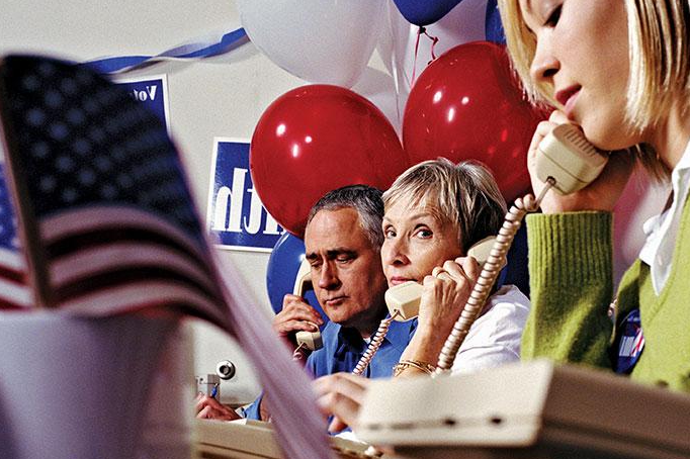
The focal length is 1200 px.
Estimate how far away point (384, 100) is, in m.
3.289
